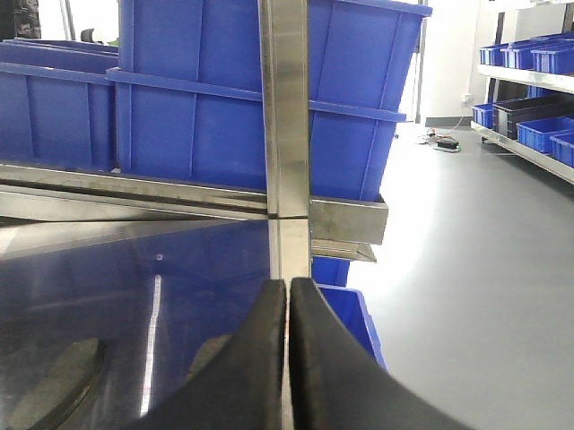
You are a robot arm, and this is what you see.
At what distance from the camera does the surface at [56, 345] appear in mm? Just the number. 385
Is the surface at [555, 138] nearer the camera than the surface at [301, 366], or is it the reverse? surface at [301, 366]
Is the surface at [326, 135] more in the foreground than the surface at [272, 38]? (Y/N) N.
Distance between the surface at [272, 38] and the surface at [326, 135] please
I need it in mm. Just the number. 198
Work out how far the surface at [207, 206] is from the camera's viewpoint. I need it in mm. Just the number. 698
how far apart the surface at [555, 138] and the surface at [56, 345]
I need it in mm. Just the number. 3977
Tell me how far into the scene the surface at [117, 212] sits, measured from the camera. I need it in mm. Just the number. 665
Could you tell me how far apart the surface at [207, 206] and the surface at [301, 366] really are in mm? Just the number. 631
